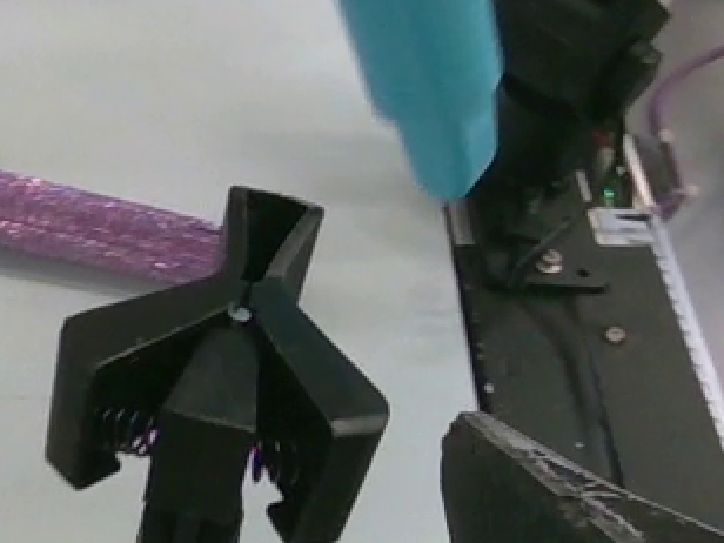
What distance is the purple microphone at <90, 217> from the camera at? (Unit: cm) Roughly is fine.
53 cm.
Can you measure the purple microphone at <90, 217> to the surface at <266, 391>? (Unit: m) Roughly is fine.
0.39 m.
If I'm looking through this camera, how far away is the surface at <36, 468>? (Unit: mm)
465 mm.
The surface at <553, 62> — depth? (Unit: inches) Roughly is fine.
22 in.
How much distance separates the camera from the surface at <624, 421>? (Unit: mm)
555 mm.
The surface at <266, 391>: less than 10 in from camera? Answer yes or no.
Yes.
